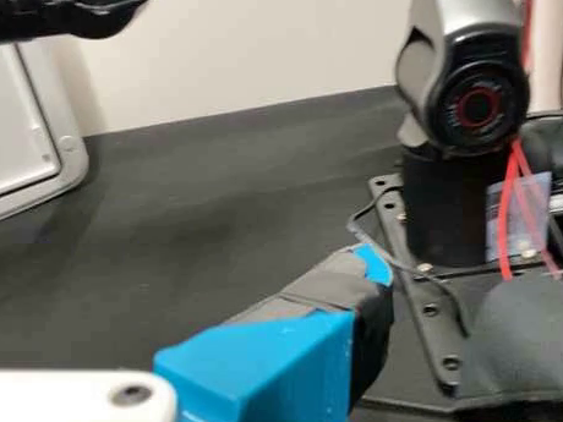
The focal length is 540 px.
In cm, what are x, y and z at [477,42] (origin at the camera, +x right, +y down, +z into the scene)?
(10.1, -8.7, 28.3)

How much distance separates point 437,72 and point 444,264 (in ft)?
0.459

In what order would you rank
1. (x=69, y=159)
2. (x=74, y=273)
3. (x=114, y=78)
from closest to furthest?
(x=74, y=273) < (x=69, y=159) < (x=114, y=78)

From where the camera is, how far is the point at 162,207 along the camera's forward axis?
56.2 centimetres

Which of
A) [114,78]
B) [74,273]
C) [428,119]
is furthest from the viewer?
[114,78]

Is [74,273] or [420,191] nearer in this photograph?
[420,191]

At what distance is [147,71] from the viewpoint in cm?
75.5

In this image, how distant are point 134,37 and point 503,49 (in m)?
0.566

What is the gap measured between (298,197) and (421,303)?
0.680 ft

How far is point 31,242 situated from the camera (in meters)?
0.541

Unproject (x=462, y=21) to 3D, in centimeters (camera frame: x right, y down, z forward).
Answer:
(9.3, -9.8, 28.4)

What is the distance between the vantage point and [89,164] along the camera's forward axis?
2.316 ft

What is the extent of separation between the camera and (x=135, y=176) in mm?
646

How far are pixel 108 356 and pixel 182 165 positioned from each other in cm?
31.6

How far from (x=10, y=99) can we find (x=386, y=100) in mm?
451

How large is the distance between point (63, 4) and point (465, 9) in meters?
0.207

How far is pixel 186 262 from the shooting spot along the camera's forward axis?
46.1cm

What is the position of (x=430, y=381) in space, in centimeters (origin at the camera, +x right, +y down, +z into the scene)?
(8.3, 9.4, 30.6)

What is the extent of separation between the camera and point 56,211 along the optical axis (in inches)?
23.52

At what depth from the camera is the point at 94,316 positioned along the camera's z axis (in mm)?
416

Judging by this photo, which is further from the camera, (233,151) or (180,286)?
(233,151)

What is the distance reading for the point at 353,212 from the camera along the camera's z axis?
487 mm

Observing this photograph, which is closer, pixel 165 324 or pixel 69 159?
pixel 165 324
